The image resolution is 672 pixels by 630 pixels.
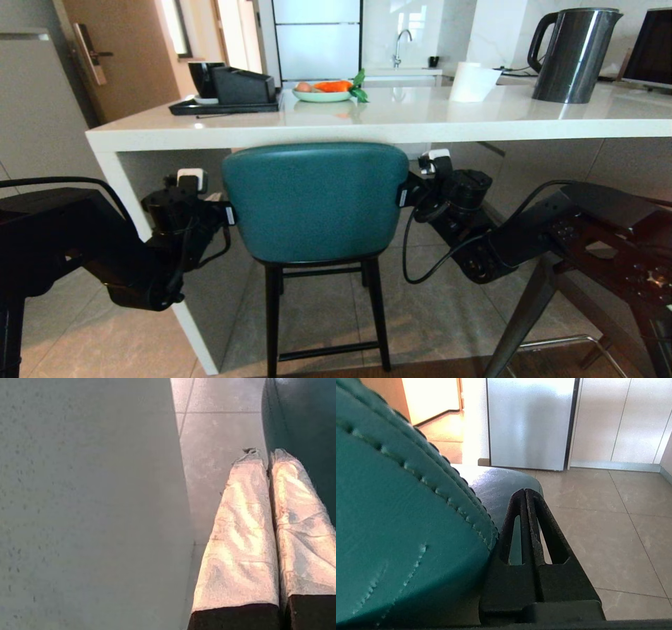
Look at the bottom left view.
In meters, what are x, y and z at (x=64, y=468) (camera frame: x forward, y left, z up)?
(0.422, 0.099, 0.036)

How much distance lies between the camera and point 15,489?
35.2cm

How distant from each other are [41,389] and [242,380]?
1343 millimetres

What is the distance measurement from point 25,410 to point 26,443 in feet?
0.092

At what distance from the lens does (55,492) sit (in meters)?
0.409

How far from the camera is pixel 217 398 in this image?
1540 millimetres

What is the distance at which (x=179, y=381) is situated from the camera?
5.370 ft

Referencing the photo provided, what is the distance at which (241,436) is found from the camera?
1.381 meters

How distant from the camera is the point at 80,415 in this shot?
1.468 feet

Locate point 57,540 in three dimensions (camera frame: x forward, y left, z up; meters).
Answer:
(0.419, 0.104, -0.034)

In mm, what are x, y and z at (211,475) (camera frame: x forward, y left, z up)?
(1293, -143, 91)

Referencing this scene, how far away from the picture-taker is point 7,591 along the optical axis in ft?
1.150

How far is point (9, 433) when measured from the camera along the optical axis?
13.25 inches

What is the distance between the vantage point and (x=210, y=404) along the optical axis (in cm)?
152.1
